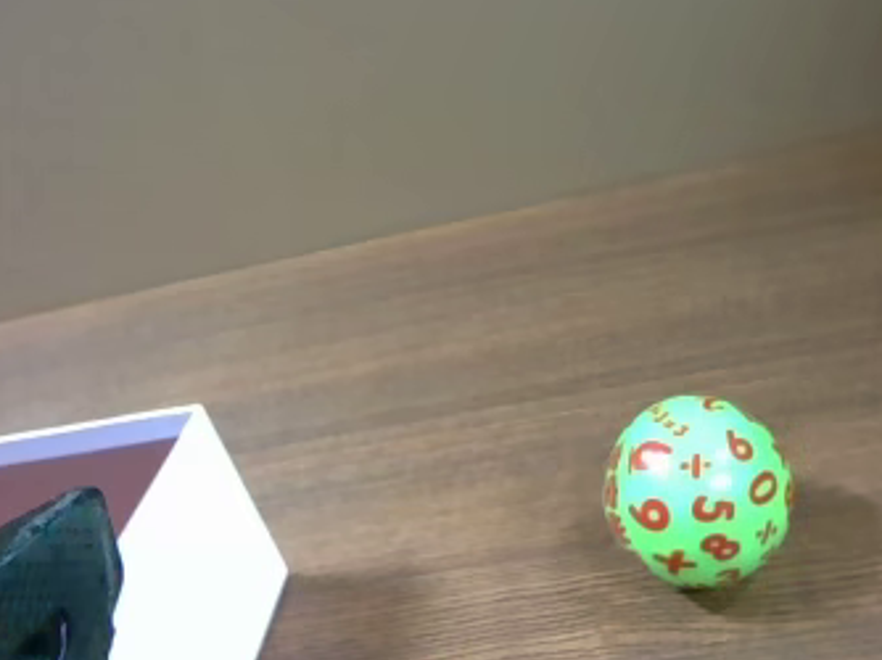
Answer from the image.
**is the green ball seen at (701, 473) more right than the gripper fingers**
yes

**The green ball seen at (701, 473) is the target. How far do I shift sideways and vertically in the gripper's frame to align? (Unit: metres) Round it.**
0.05 right, 0.12 down

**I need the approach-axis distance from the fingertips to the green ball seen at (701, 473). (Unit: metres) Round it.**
0.15

